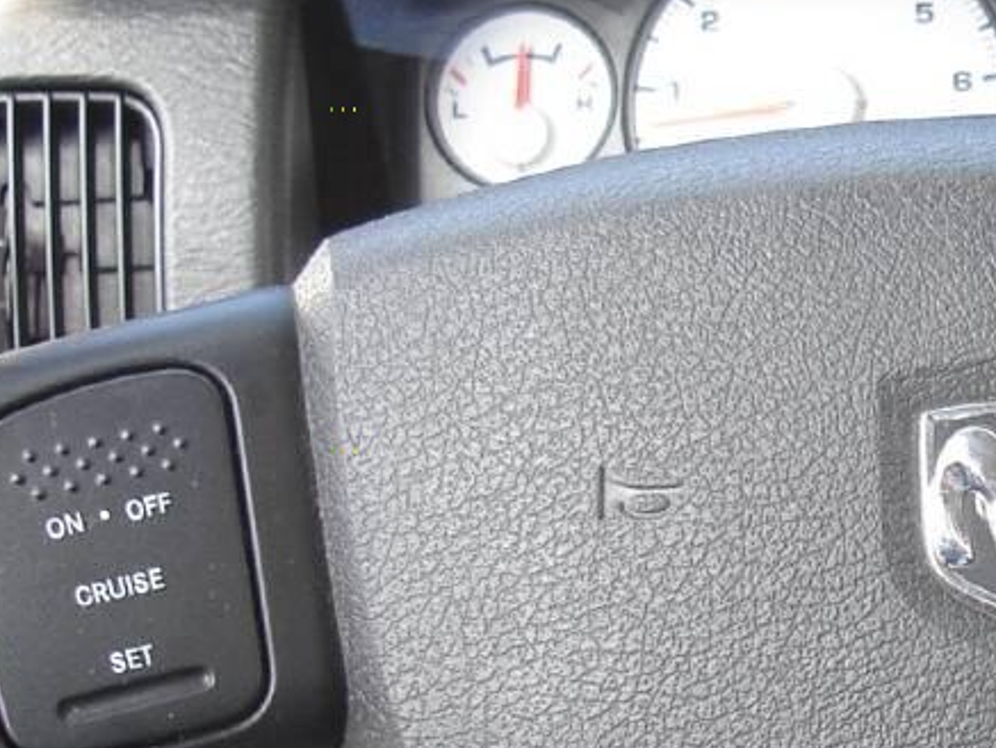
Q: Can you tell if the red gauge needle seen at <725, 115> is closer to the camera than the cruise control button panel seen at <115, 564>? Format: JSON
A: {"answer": false}
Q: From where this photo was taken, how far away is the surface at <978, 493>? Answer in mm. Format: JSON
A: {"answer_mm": 556}
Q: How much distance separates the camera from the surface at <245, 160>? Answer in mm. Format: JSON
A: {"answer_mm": 846}
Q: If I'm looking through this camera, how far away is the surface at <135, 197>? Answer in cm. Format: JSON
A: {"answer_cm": 85.1}
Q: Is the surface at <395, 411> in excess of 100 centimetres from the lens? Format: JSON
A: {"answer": false}
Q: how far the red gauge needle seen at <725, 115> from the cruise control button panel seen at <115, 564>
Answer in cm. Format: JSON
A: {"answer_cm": 40.6}
